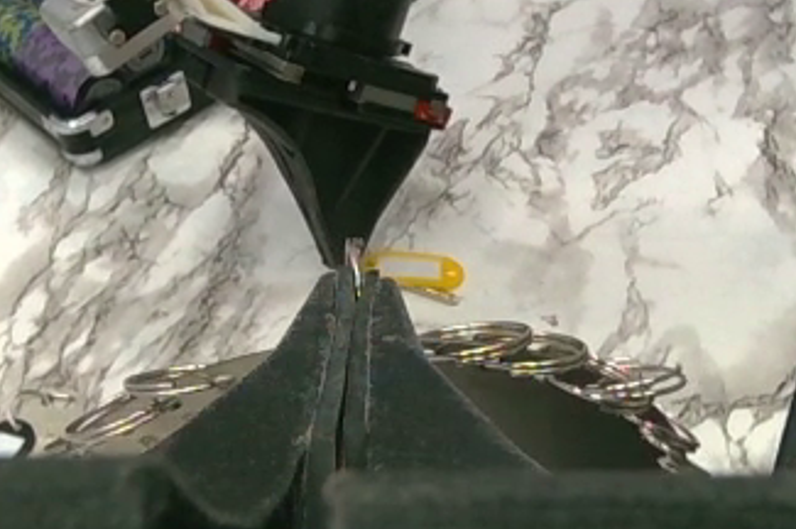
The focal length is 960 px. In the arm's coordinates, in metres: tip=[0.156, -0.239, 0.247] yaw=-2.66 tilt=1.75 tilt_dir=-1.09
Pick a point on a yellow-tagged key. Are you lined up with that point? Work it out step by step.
Yellow-tagged key: pixel (420, 273)
Going straight down, the gripper lands: below the picture
Gap right in the picture ~ 0.007 m
Gap up in the picture ~ 0.227 m
Picture right, in the arm's axes = (cos(yaw), sin(yaw)) = (cos(-2.66), sin(-2.66)) = (-0.886, -0.463)
Picture up, in the arm's axes = (-sin(yaw), cos(yaw)) = (0.463, -0.886)
Move = gap right * picture right + gap up * picture up = 0.007 * (-0.886, -0.463) + 0.227 * (0.463, -0.886) = (0.099, -0.204) m
Goal = tip + move = (0.156, -0.239) + (0.099, -0.204) = (0.255, -0.443) m
Distance to move = sqrt(0.099**2 + (-0.204)**2) = 0.227 m
Lined up (within 0.02 m)? 0.227 >= 0.02, so no
